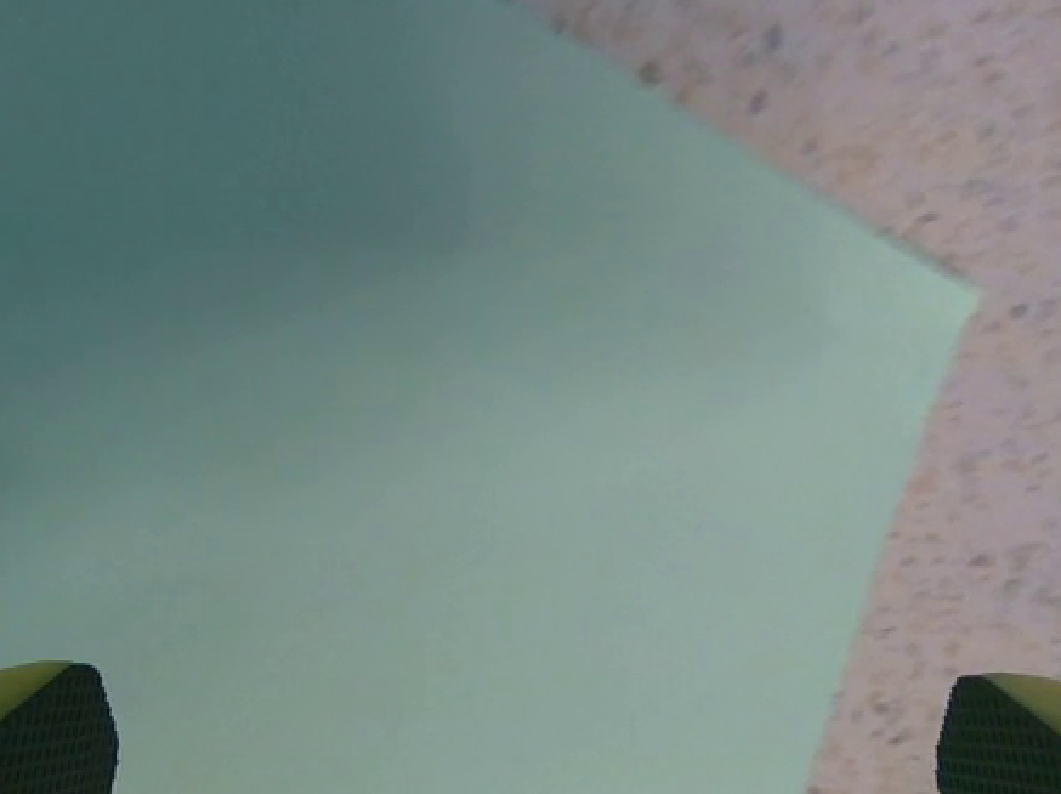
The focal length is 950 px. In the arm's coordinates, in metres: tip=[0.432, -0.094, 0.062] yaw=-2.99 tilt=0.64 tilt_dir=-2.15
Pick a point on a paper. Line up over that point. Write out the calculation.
Paper: at (345, 416)
Where the gripper would land: (373, 594)
Error right in the picture ≈ -0.004 m
Error up in the picture ≈ 0.026 m
Picture right, in the arm's axes = (cos(yaw), sin(yaw)) = (cos(-2.99), sin(-2.99)) = (-0.989, -0.151)
Picture up, in the arm's axes = (-sin(yaw), cos(yaw)) = (0.151, -0.989)
Move = error right · picture right + error up · picture up = -0.004 · (-0.989, -0.151) + 0.026 · (0.151, -0.989) = (0.008, -0.025) m
Goal = tip + move = (0.432, -0.094) + (0.008, -0.025) = (0.440, -0.119) m
Distance to move = √(0.008² + (-0.025)²) = 0.026 m
Lined up before the move (within 0.02 m)? 0.026 ≥ 0.02, so no
